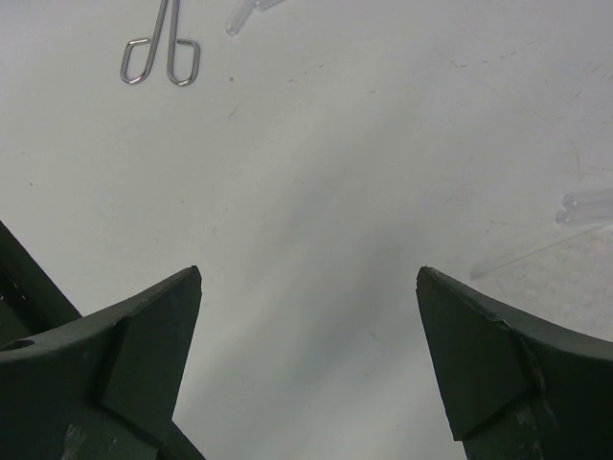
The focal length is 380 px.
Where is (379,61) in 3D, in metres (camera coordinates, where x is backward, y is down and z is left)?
(-0.345, -0.158, -0.064)

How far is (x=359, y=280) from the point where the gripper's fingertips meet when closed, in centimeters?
16.7

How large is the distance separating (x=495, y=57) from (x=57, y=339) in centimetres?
38.3

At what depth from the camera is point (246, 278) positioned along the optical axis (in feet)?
1.048

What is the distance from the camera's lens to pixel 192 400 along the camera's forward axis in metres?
0.306

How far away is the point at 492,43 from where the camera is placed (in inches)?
13.28

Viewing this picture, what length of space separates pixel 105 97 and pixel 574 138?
43.2cm

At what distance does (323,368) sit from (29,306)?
0.898 ft

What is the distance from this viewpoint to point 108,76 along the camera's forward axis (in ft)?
1.211

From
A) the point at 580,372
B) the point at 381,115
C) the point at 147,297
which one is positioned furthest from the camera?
the point at 381,115

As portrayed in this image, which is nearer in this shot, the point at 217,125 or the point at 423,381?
the point at 423,381

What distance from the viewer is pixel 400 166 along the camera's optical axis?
0.324m

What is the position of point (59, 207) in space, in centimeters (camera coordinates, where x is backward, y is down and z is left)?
(-34.9, -2.4, 23.6)

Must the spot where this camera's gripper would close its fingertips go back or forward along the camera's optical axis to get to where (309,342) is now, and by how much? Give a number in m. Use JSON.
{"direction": "forward", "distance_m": 0.155}

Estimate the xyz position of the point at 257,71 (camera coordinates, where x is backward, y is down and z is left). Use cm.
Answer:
(-35.5, -15.3, 5.1)

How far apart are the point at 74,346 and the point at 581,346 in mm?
99

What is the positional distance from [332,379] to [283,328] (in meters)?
0.056

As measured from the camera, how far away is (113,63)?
0.371 m

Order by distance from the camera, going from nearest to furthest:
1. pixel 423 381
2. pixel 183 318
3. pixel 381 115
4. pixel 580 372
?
pixel 580 372 < pixel 183 318 < pixel 423 381 < pixel 381 115

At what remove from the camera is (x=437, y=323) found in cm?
12.5

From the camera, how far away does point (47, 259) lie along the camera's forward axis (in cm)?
34.1

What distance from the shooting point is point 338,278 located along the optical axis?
0.312m

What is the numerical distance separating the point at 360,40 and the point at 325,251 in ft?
0.664

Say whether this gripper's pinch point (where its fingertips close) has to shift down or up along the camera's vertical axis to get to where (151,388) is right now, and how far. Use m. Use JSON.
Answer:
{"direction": "down", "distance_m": 0.027}

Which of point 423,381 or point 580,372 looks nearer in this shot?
point 580,372

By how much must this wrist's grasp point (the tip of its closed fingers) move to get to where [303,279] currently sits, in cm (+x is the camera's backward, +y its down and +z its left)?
(-16.5, 2.2, 0.5)

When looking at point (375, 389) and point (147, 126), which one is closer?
point (375, 389)
